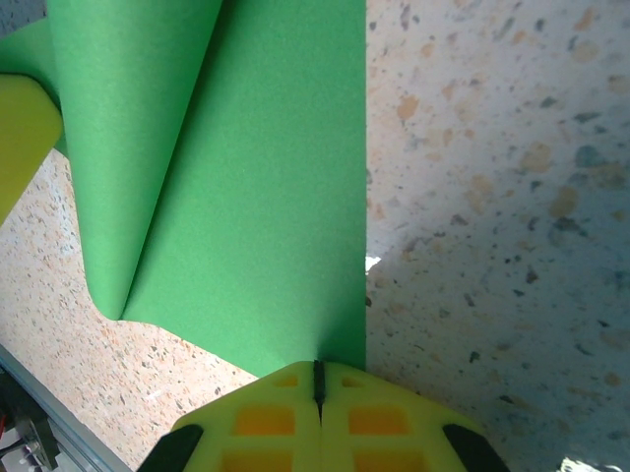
depth reading for the spot at pixel (x=431, y=413)	0.07 m.
the spot at pixel (x=319, y=32) distance from viewpoint	0.06 m.
the spot at pixel (x=412, y=124) observed depth	0.06 m.
the spot at pixel (x=258, y=154) / the spot at pixel (x=431, y=413) distance	0.06 m.
